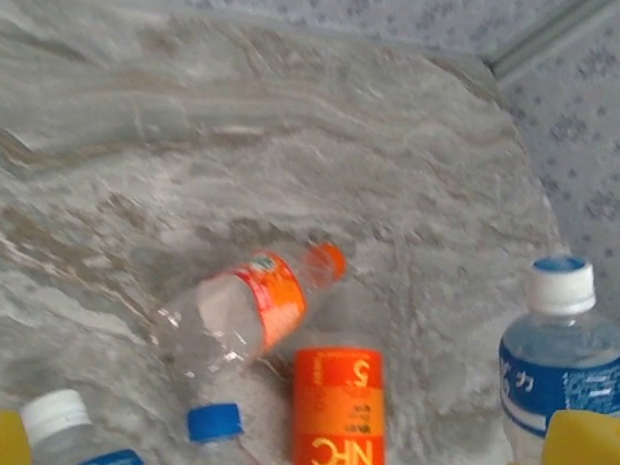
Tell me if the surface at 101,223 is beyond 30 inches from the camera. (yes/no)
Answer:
No
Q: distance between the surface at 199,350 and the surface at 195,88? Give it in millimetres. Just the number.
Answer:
227
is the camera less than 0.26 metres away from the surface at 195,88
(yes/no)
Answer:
No
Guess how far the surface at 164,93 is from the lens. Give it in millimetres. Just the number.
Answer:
398
